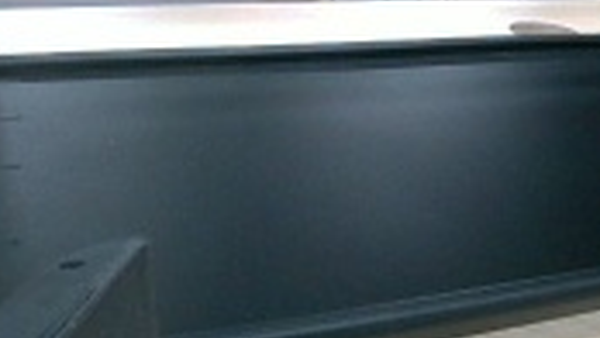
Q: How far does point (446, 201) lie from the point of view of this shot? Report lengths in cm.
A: Somewhere near 21.4 centimetres.
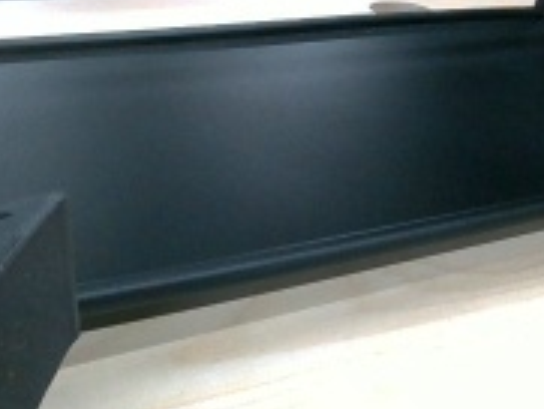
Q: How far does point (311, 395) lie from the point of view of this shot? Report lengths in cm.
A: Somewhere near 14.2 centimetres.
